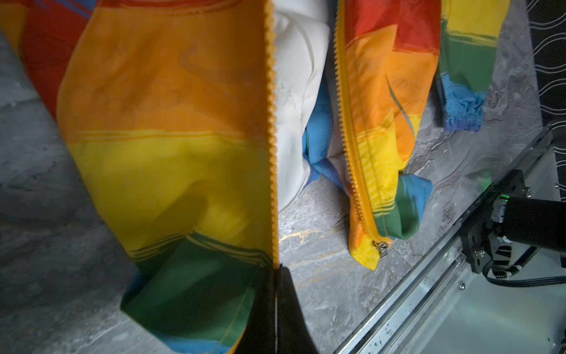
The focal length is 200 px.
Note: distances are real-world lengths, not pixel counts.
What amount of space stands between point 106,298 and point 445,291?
365 mm

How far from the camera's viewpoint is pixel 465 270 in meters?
0.283

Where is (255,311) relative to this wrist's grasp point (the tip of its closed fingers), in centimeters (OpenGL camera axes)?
(-0.7, 0.5, 2.7)

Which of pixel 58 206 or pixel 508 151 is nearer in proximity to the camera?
pixel 58 206

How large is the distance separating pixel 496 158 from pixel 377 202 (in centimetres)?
34.2

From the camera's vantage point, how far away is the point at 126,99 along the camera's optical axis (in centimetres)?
10.0

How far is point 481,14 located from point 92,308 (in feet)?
1.472

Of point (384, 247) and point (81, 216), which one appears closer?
point (81, 216)

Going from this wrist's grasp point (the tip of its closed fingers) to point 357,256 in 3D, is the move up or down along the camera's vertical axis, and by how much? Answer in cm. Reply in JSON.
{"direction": "down", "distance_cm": 3.3}

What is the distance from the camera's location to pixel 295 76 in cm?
12.3

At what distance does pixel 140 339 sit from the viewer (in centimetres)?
12.5

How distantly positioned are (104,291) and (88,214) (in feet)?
0.146

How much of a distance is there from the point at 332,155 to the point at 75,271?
191mm

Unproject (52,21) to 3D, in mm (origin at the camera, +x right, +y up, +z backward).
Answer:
(-107, 64, -93)

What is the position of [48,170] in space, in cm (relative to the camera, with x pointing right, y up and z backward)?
(-12.5, -0.2, -10.7)

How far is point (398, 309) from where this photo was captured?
0.745 feet

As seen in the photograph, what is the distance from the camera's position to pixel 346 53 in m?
0.131

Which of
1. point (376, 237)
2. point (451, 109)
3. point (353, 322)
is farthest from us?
point (451, 109)

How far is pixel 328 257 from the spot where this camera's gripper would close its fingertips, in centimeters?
10.9

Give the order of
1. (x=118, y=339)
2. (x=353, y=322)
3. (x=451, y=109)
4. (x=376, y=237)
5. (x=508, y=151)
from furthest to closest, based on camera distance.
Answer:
(x=508, y=151) → (x=451, y=109) → (x=353, y=322) → (x=376, y=237) → (x=118, y=339)

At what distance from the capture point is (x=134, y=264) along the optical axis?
0.405 feet

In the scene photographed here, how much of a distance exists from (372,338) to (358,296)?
1.94 inches

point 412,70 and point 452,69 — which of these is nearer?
point 412,70

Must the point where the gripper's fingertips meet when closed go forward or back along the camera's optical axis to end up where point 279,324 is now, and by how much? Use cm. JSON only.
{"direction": "back", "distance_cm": 3.1}

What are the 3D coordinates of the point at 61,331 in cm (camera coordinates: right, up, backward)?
(-12.1, -8.6, -11.0)

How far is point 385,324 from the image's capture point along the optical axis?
21.8 centimetres

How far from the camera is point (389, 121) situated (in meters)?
0.137
